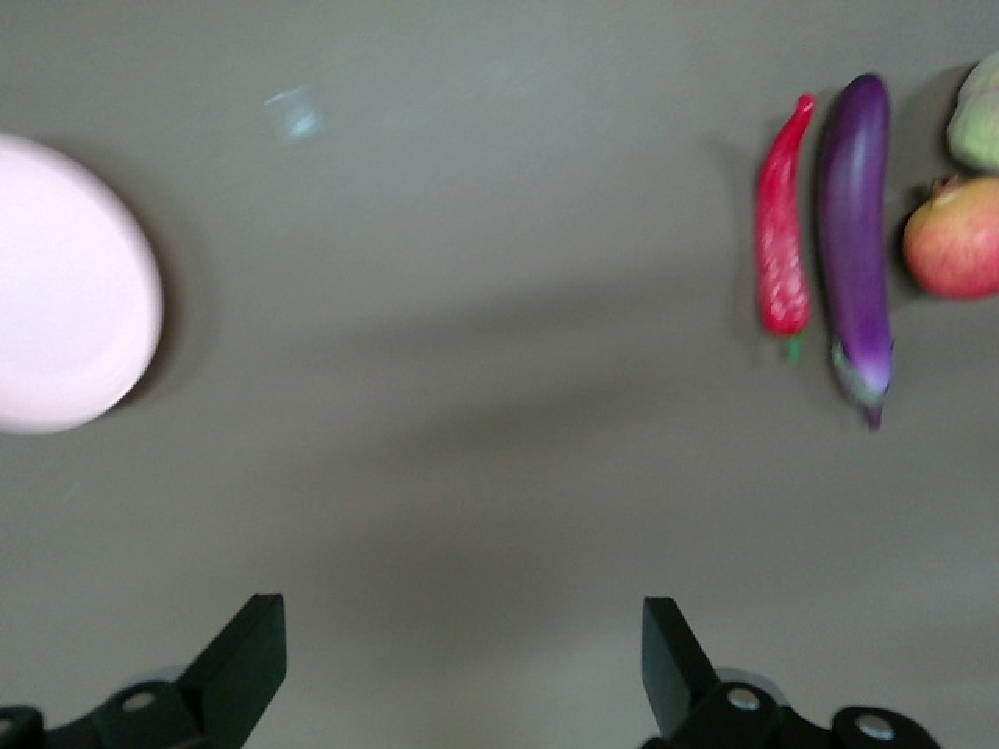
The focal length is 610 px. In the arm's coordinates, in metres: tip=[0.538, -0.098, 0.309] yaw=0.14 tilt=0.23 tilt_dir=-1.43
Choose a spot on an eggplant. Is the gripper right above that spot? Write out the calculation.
Eggplant: at (854, 139)
Where the gripper would land: (489, 335)
Error right in the picture ≈ 0.243 m
Error up in the picture ≈ 0.131 m
Picture right, in the arm's axes = (cos(yaw), sin(yaw)) = (cos(0.14), sin(0.14)) = (0.990, 0.140)
Picture up, in the arm's axes = (-sin(yaw), cos(yaw)) = (-0.140, 0.990)
Move = error right · picture right + error up · picture up = 0.243 · (0.990, 0.140) + 0.131 · (-0.140, 0.990) = (0.222, 0.164) m
Goal = tip + move = (0.538, -0.098) + (0.222, 0.164) = (0.760, 0.066) m
Length of the move = √(0.222² + 0.164²) = 0.276 m
Lined up (within 0.02 m)? 0.276 ≥ 0.02, so no
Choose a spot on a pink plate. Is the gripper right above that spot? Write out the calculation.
Pink plate: at (81, 295)
Where the gripper would land: (489, 335)
Error right in the picture ≈ -0.294 m
Error up in the picture ≈ 0.038 m
Picture right, in the arm's axes = (cos(yaw), sin(yaw)) = (cos(0.14), sin(0.14)) = (0.990, 0.140)
Picture up, in the arm's axes = (-sin(yaw), cos(yaw)) = (-0.140, 0.990)
Move = error right · picture right + error up · picture up = -0.294 · (0.990, 0.140) + 0.038 · (-0.140, 0.990) = (-0.296, -0.004) m
Goal = tip + move = (0.538, -0.098) + (-0.296, -0.004) = (0.242, -0.102) m
Length of the move = √((-0.296)² + (-0.004)²) = 0.296 m
Lined up (within 0.02 m)? 0.296 ≥ 0.02, so no
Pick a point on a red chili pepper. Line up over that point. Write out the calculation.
Red chili pepper: at (782, 287)
Where the gripper would land: (489, 335)
Error right in the picture ≈ 0.211 m
Error up in the picture ≈ 0.034 m
Picture right, in the arm's axes = (cos(yaw), sin(yaw)) = (cos(0.14), sin(0.14)) = (0.990, 0.140)
Picture up, in the arm's axes = (-sin(yaw), cos(yaw)) = (-0.140, 0.990)
Move = error right · picture right + error up · picture up = 0.211 · (0.990, 0.140) + 0.034 · (-0.140, 0.990) = (0.204, 0.063) m
Goal = tip + move = (0.538, -0.098) + (0.204, 0.063) = (0.742, -0.035) m
Length of the move = √(0.204² + 0.063²) = 0.214 m
Already lined up (within 0.02 m)? 0.214 ≥ 0.02, so no
